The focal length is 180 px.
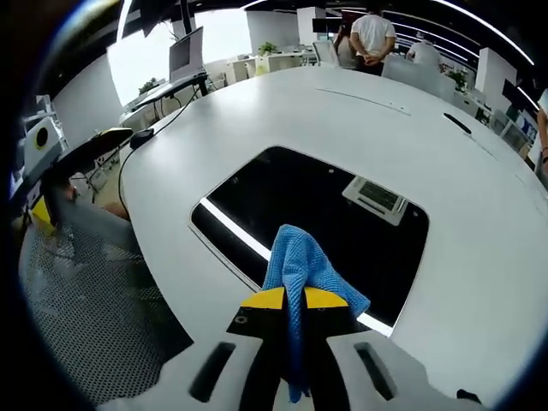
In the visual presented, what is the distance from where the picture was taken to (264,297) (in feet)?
0.30

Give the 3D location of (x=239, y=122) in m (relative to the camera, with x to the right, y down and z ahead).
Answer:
(-0.092, -0.178, 0.335)

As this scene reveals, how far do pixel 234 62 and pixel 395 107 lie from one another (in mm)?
4672

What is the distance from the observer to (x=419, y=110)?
14.28 inches

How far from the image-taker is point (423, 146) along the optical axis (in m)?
0.23

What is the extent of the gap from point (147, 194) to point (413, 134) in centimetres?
48.5

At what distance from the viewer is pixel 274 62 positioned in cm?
280.7

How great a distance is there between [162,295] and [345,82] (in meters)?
0.77

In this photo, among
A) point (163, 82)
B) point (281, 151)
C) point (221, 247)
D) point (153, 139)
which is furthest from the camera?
point (163, 82)

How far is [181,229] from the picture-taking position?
7.00 inches

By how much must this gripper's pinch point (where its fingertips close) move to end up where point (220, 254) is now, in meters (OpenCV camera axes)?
(-0.068, -0.013, 0.023)

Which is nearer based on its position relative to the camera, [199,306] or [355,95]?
[199,306]

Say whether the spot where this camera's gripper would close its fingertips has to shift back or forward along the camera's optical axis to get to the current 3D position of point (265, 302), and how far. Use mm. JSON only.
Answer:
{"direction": "back", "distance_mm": 42}

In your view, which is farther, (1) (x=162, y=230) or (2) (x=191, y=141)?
(2) (x=191, y=141)

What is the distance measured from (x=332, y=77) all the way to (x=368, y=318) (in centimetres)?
82.3

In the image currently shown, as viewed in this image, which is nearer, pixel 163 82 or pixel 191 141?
pixel 191 141

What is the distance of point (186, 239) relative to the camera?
0.553 feet

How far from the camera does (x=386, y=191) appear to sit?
0.17 m

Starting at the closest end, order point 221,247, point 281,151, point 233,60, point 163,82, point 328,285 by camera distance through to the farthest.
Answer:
1. point 328,285
2. point 221,247
3. point 281,151
4. point 163,82
5. point 233,60

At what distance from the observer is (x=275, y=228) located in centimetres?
16.2

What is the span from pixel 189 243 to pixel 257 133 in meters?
0.21

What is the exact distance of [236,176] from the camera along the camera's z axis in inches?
8.43

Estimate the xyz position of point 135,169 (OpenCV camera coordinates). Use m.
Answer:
(-0.329, -0.085, 0.294)

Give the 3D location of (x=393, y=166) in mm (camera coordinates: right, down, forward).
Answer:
(147, -55, 205)

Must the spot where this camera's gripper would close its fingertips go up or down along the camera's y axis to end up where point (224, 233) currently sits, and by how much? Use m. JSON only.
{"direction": "up", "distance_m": 0.031}

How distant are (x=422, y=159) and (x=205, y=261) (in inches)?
12.64

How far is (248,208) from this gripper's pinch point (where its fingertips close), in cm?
8.9
